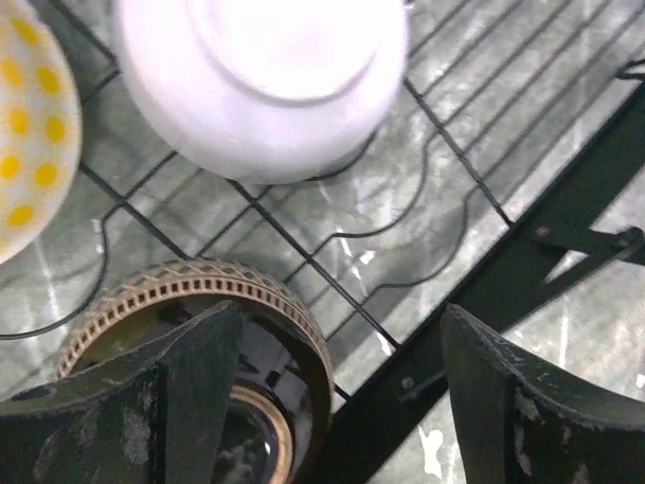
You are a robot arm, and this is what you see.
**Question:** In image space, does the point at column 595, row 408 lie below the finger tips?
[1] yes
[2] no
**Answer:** 1

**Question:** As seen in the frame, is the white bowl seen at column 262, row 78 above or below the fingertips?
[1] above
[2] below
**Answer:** 1

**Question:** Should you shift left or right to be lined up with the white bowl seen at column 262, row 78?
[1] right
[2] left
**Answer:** 2

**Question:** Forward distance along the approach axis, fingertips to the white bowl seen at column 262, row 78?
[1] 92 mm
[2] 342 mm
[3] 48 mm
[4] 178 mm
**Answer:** 3

